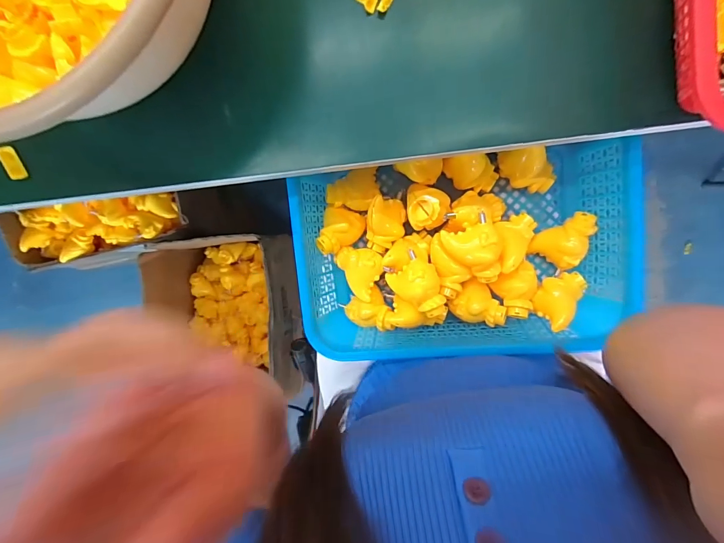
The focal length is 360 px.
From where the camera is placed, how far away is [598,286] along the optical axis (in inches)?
16.08

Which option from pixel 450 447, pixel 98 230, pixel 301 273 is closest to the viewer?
pixel 450 447

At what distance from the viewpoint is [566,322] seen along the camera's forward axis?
402 millimetres

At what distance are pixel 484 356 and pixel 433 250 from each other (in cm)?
13.2

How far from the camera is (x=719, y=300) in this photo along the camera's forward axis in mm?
980

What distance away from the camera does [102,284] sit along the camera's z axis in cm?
144.0

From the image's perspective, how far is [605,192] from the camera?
38.7 cm

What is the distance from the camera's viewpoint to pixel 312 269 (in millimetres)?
428

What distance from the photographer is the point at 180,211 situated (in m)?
0.735

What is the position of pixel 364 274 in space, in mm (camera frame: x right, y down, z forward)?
(3, 4, 428)

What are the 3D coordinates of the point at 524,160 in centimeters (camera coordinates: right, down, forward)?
(18.1, -12.4, 39.7)

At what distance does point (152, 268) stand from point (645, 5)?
87.4 centimetres

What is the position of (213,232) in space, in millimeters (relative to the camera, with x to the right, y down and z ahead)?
(-348, -91, 833)

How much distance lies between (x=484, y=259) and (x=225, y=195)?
666 millimetres

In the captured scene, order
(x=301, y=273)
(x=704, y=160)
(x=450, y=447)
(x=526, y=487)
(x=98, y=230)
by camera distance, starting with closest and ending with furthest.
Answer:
(x=526, y=487) < (x=450, y=447) < (x=301, y=273) < (x=98, y=230) < (x=704, y=160)

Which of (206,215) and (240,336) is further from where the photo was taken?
(240,336)

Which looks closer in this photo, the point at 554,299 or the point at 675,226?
the point at 554,299

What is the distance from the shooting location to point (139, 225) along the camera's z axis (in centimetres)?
73.8

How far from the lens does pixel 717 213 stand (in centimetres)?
99.0

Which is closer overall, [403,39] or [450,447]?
[450,447]

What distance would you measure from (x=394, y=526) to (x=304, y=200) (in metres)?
0.323

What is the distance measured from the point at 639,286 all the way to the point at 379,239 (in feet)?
0.905

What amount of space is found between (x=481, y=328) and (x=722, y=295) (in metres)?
1.000
